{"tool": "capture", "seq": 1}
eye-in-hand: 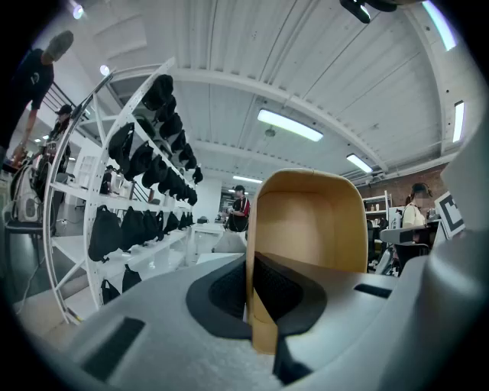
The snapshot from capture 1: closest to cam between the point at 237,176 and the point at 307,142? Going with the point at 307,142.
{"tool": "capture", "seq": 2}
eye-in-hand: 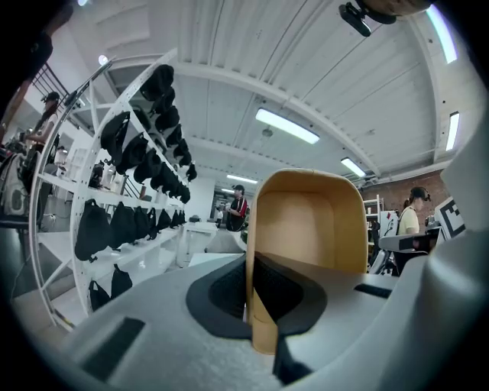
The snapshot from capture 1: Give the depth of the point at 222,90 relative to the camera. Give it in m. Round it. I'd estimate 1.4 m.
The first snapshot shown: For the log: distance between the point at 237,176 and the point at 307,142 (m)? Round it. The distance is about 2.6 m.
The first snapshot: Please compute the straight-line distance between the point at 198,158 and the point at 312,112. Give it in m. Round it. It's about 3.5 m.
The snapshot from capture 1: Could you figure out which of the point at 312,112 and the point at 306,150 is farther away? The point at 306,150 is farther.
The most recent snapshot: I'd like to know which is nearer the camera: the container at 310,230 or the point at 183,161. The nearer one is the container at 310,230.
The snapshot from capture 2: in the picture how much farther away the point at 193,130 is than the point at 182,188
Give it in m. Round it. That's about 0.9 m.
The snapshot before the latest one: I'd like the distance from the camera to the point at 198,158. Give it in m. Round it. The camera is 3.7 m from the point at 198,158.
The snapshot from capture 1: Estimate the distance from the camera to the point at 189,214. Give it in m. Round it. 1.9 m, roughly.
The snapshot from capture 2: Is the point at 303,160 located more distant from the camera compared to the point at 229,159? No
